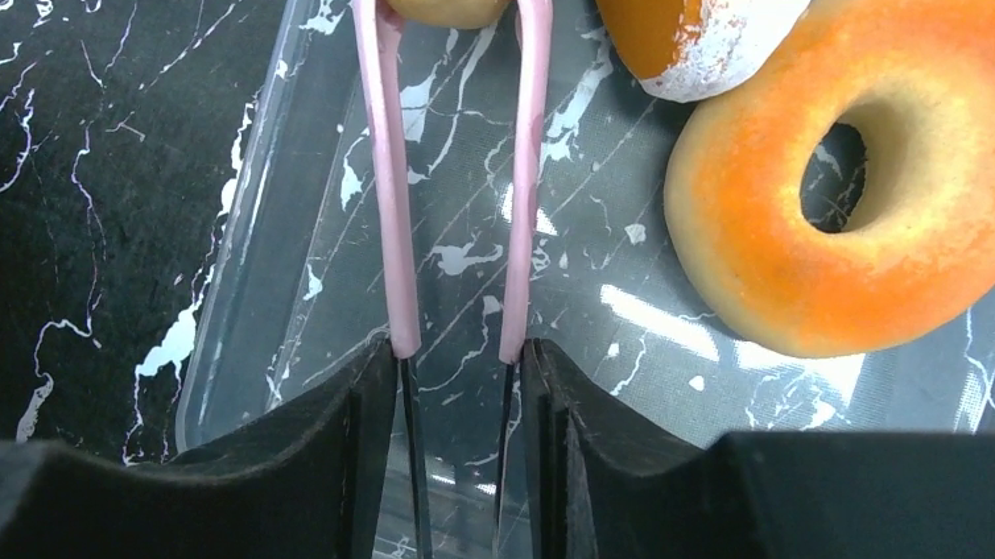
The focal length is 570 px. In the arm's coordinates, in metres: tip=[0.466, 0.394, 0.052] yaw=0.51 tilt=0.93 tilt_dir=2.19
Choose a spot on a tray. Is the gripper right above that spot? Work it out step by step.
Tray: at (316, 160)
Where the gripper would land: (476, 343)
Offset right in the image ≈ -0.051 m
Offset up in the image ≈ 0.058 m
Image right, in the arm's axes = (cos(yaw), sin(yaw)) = (cos(0.51), sin(0.51)) = (0.873, 0.488)
Image up, in the arm's axes = (-sin(yaw), cos(yaw)) = (-0.488, 0.873)
Move = offset right · image right + offset up · image up = -0.051 · (0.873, 0.488) + 0.058 · (-0.488, 0.873) = (-0.073, 0.026) m
Goal = tip + move = (0.466, 0.394) + (-0.073, 0.026) = (0.393, 0.420) m
Distance to move = √((-0.073)² + 0.026²) = 0.077 m
Lined up (within 0.02 m)? 0.077 ≥ 0.02, so no
